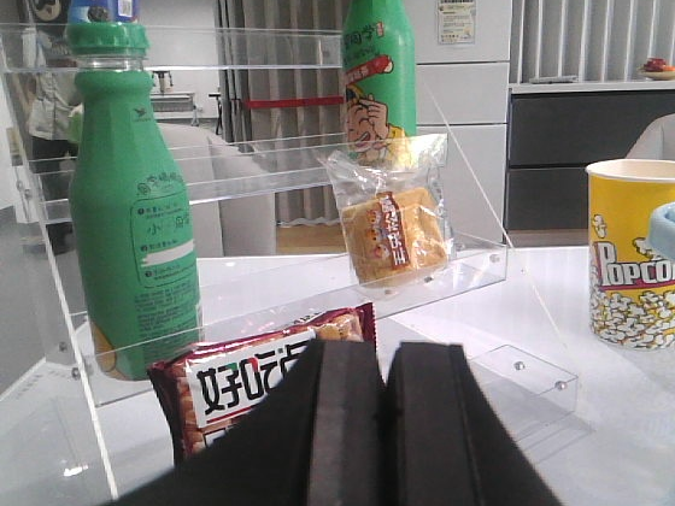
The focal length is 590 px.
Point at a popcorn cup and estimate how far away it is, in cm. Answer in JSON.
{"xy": [645, 264], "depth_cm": 56.7}
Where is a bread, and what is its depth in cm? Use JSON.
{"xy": [392, 234], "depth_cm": 46.7}
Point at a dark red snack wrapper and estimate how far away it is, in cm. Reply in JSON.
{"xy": [253, 372], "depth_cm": 34.2}
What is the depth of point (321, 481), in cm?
7.6
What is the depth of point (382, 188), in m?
0.488
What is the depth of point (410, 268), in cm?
47.8
